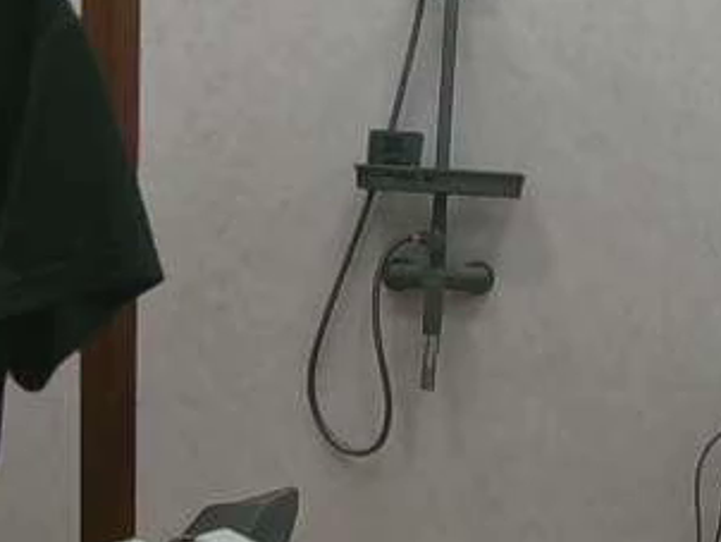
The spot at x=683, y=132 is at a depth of 160.5 cm.
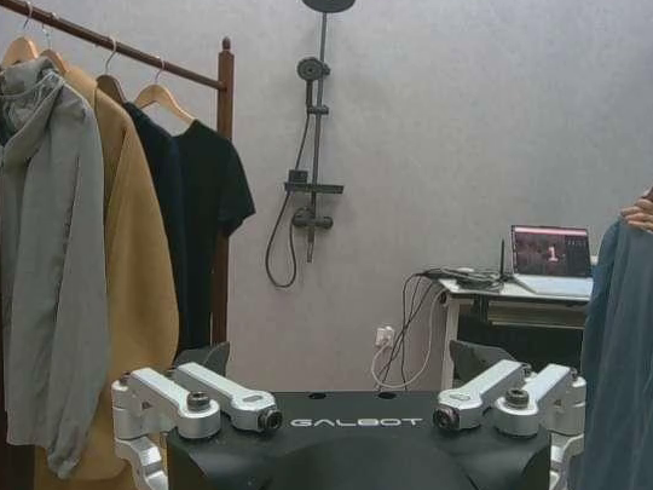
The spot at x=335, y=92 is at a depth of 229.6 cm.
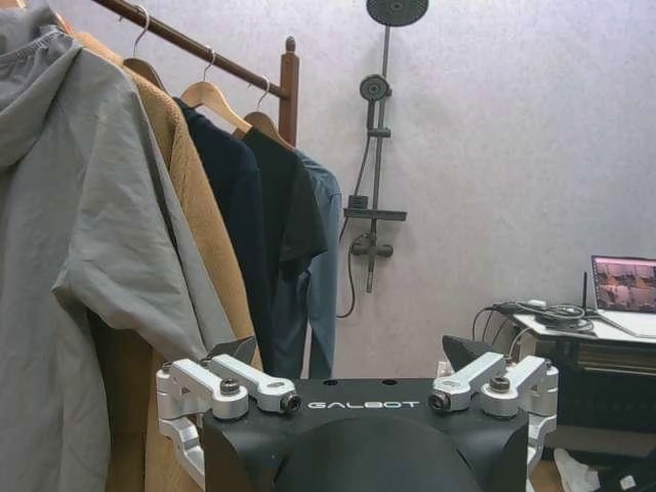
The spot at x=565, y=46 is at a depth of 177.5 cm.
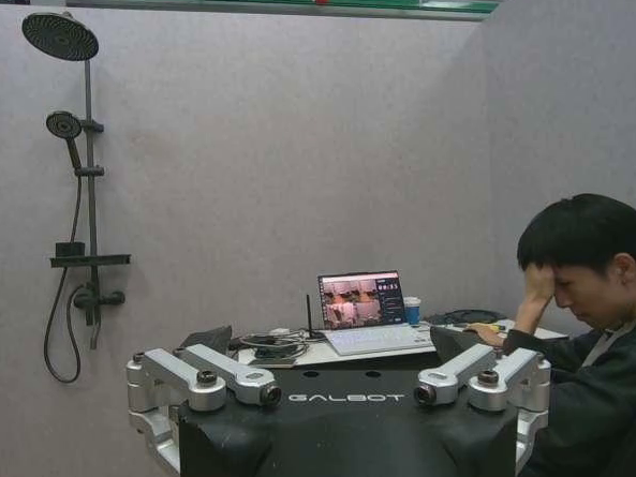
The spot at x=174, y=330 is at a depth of 179.9 cm.
